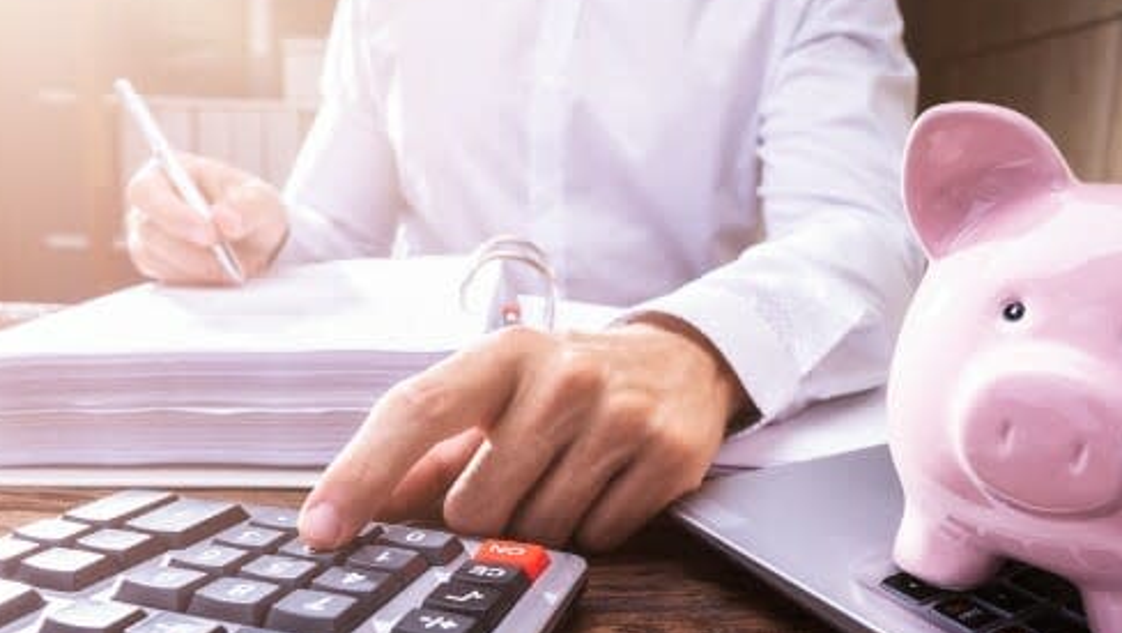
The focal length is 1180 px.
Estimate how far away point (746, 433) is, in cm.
53.2
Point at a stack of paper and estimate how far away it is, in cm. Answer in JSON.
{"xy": [208, 369], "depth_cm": 47.4}
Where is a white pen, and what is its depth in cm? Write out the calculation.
Pixel: (175, 171)
Endpoints: (118, 79), (242, 281)
Span in the image = sqrt((242 - 118)^2 + (281 - 79)^2) = 237 px
Actual span: about 13.4 cm
Depth = focal length * actual span / span in the image = 1180 * 13.4 / 237 = 66.7 cm
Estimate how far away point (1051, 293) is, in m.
0.29
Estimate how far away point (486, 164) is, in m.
0.94
